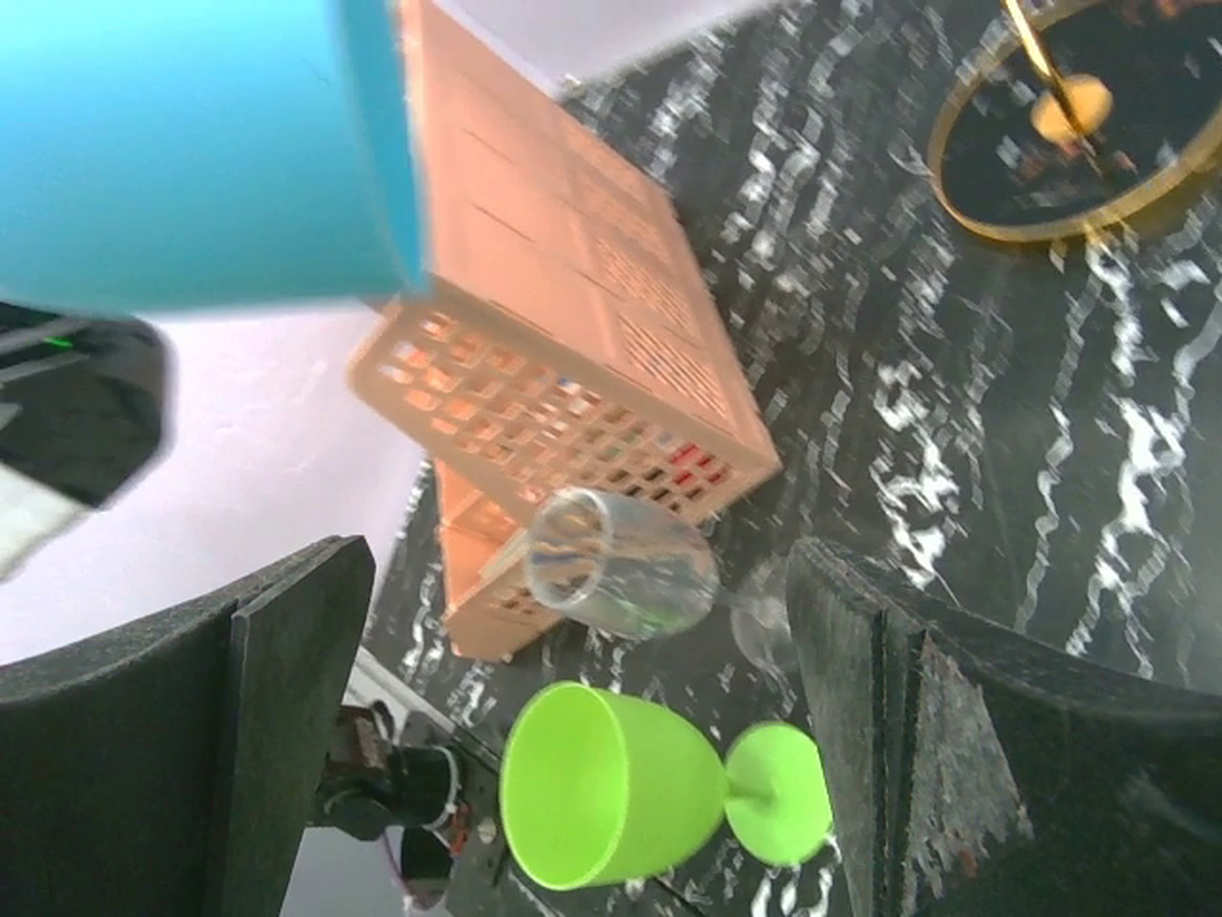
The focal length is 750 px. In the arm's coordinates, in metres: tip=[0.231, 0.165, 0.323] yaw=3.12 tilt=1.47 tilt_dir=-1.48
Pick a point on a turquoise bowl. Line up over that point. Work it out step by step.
Turquoise bowl: pixel (193, 155)
Going straight down, the gripper lands at: (1079, 743)
Error right in the image ~ 0.023 m, ignoring height (the point only appears left of the landing spot because of the viewpoint)
Error up in the image ~ 0.020 m
Image right, in the arm's axes = (cos(yaw), sin(yaw)) = (cos(3.12), sin(3.12)) = (-1.000, 0.022)
Image up, in the arm's axes = (-sin(yaw), cos(yaw)) = (-0.022, -1.000)
Move = error right * image right + error up * image up = 0.023 * (-1.000, 0.022) + 0.020 * (-0.022, -1.000) = (-0.023, -0.019) m
Goal = tip + move = (0.231, 0.165) + (-0.023, -0.019) = (0.208, 0.146) m
Length of the move = sqrt((-0.023)**2 + (-0.019)**2) = 0.030 m
Lined up before moving (within 0.02 m)? 0.030 >= 0.02, so no
